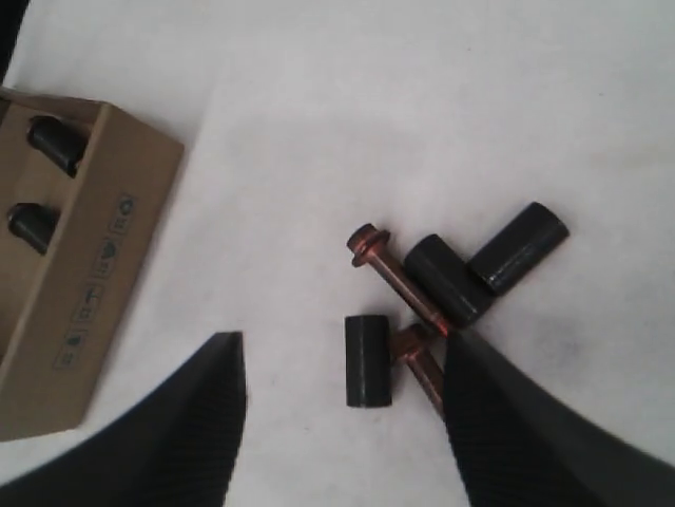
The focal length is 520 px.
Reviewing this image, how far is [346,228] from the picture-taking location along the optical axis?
22.3cm

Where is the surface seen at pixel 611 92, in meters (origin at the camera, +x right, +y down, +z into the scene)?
(0.101, -0.051, 0.195)

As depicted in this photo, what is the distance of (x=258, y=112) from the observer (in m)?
0.251

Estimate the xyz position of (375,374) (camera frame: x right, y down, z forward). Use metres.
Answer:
(0.014, 0.053, 0.192)

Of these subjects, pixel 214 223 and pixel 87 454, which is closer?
pixel 87 454

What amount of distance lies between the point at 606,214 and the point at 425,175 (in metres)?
0.068

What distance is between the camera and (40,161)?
0.299m

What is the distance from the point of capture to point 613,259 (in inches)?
7.23

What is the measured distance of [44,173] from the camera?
29.5cm

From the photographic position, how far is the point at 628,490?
60 millimetres

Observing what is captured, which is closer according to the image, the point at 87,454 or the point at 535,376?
the point at 87,454

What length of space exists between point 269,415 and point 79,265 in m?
0.103

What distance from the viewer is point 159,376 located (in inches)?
9.55

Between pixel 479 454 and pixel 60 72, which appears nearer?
pixel 479 454

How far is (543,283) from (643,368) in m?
0.041

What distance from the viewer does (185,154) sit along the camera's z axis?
10.32 inches

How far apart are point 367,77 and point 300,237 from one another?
78mm

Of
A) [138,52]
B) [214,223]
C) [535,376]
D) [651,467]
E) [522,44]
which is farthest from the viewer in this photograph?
[138,52]

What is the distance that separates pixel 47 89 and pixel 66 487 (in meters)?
0.305

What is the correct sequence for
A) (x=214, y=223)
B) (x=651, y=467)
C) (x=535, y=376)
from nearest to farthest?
(x=651, y=467) → (x=535, y=376) → (x=214, y=223)

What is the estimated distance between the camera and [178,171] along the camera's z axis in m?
0.262

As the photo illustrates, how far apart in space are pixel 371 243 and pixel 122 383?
0.464 feet

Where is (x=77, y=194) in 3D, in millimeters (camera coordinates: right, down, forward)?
(-106, -15, 213)
